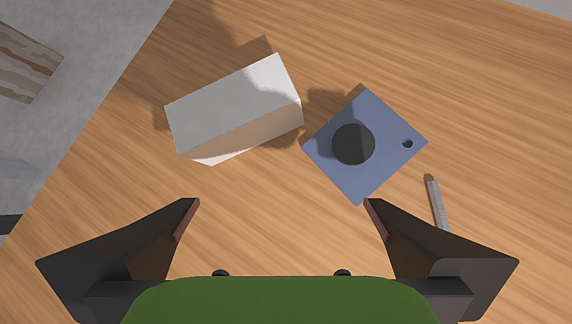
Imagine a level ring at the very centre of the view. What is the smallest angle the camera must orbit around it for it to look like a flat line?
around 77°
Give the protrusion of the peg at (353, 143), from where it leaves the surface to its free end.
around 0.008 meters
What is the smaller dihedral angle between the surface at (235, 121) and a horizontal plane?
around 0°
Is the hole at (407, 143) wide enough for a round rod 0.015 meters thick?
no
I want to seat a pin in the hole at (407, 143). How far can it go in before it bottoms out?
around 0.006 meters
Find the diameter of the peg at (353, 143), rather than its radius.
around 0.033 meters
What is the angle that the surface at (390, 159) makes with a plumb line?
around 90°
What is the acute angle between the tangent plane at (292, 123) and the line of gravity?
around 0°
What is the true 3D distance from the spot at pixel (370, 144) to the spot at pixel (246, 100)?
around 0.099 meters
